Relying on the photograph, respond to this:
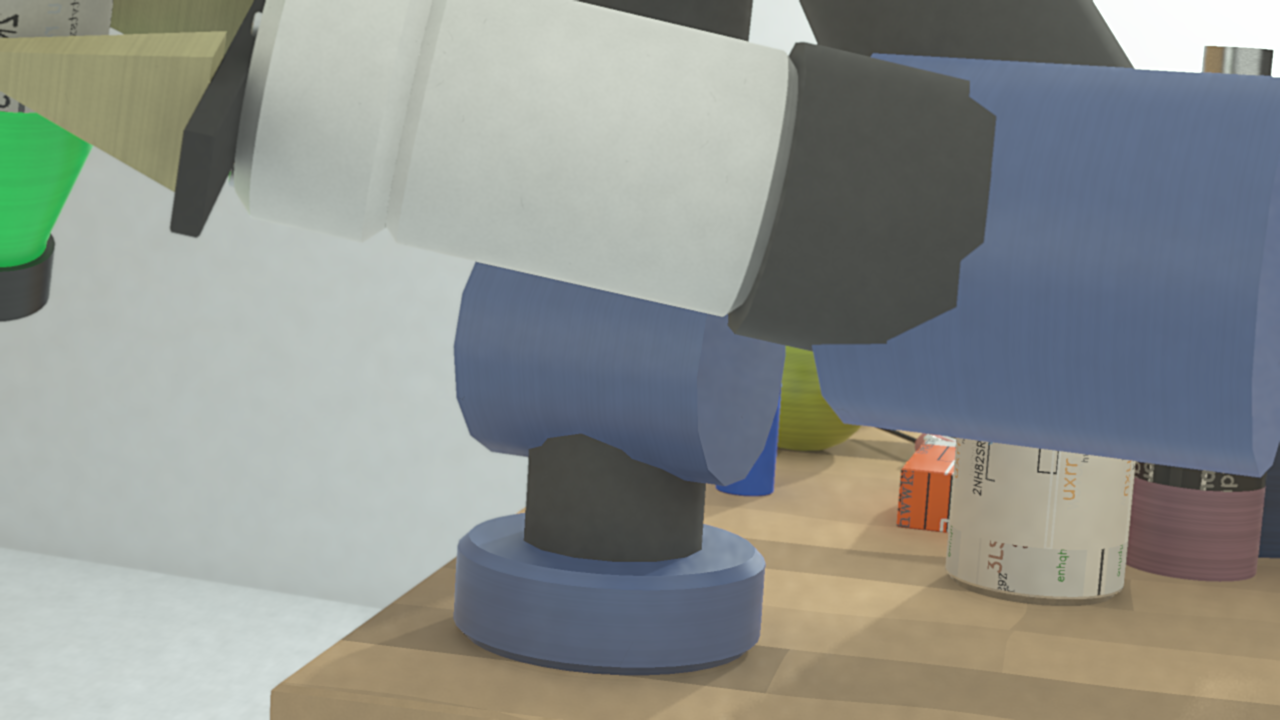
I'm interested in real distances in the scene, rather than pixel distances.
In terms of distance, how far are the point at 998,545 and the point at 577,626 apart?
21.9 cm

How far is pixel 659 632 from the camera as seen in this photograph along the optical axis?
721 millimetres

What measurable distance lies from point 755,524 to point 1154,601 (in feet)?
0.63

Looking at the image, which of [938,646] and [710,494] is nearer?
[938,646]

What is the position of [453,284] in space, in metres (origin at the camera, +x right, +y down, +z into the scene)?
(-0.337, -0.136, 3.821)

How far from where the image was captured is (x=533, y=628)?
723mm

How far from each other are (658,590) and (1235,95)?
0.34 meters

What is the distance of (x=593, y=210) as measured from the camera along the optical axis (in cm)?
43.3

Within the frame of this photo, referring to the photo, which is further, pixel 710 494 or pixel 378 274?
pixel 378 274

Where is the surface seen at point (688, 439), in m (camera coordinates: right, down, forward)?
(0.016, 0.027, 0.715)

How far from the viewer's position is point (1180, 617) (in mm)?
854

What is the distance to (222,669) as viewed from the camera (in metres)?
3.50

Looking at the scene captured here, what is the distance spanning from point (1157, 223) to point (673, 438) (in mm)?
316

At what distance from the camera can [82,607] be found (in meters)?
3.83

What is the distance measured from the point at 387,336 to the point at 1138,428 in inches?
137.31

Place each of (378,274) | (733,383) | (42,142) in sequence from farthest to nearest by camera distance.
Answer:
1. (378,274)
2. (733,383)
3. (42,142)

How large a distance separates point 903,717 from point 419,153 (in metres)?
0.34

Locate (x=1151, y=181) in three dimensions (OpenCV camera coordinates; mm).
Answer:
(102, -36, 422)

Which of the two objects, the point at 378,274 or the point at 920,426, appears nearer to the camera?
the point at 920,426

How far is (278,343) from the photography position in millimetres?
3959

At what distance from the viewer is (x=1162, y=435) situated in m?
0.44

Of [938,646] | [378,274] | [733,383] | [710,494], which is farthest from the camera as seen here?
[378,274]

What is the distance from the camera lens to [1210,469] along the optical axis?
0.45 metres
